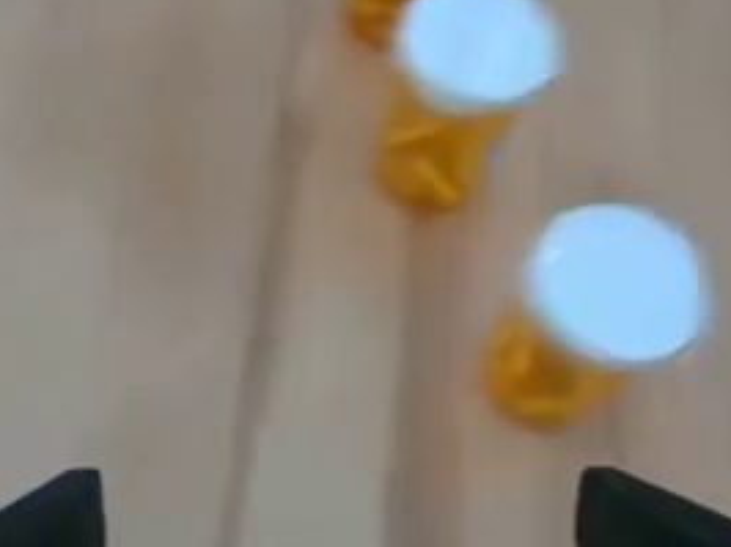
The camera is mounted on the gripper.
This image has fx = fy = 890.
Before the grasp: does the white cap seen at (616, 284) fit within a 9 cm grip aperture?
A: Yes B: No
A: Yes
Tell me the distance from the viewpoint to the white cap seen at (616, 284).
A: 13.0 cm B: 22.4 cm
B: 22.4 cm
